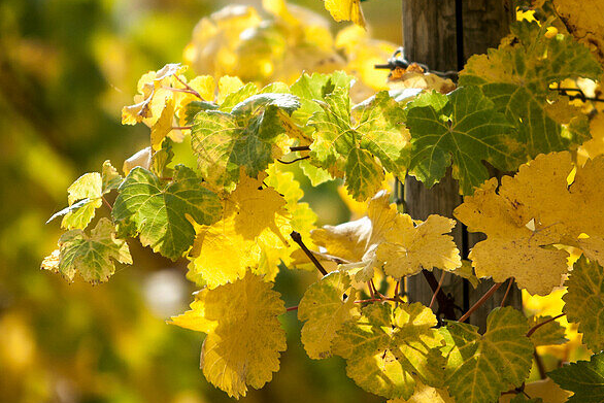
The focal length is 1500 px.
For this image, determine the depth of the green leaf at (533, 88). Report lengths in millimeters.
approx. 1031 millimeters

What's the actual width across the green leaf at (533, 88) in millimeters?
approx. 95 millimeters

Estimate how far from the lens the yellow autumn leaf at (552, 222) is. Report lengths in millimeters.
approx. 952 millimeters

